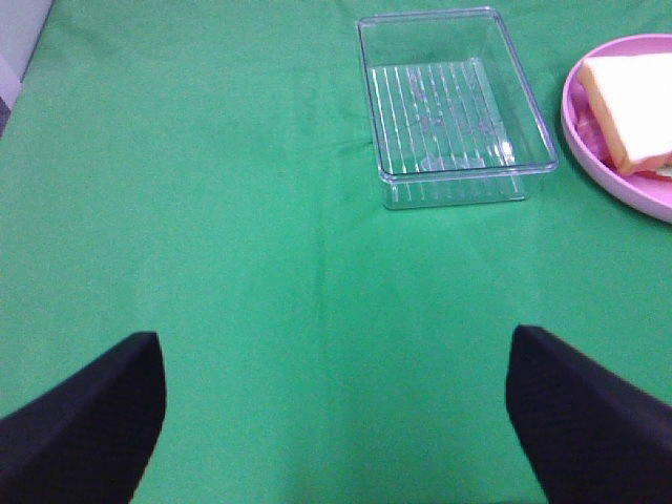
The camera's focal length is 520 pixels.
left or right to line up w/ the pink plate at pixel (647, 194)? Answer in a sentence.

To line up with the pink plate at pixel (647, 194), the gripper must shift right.

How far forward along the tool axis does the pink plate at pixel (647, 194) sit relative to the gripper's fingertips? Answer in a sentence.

The forward offset of the pink plate at pixel (647, 194) from the gripper's fingertips along the approach axis is 27.2 cm.

